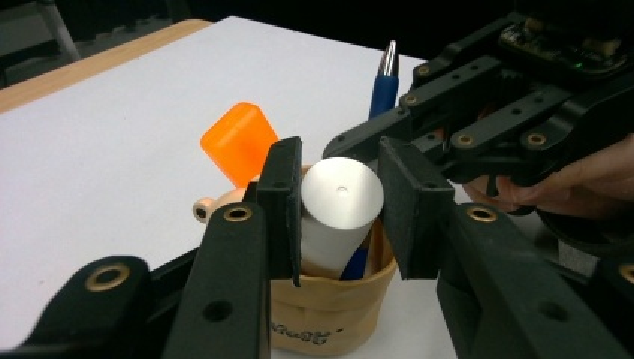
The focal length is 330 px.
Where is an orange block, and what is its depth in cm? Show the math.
Position in the image: (239, 141)
Edges: (217, 165), (268, 119)
Size in the image = √((268 − 217)² + (165 − 119)²) = 69 px
Real size ≈ 2.6 cm
Depth = focal length × real size ÷ size in the image = 330 × 2.6 ÷ 69 = 12.4 cm
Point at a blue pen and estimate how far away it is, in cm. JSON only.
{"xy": [385, 86], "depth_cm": 14.4}
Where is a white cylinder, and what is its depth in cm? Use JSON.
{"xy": [340, 208], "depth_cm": 9.5}
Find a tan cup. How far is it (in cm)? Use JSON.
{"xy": [334, 310], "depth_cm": 13.3}
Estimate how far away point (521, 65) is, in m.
0.141
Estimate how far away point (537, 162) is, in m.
0.113
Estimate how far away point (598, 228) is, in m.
0.191
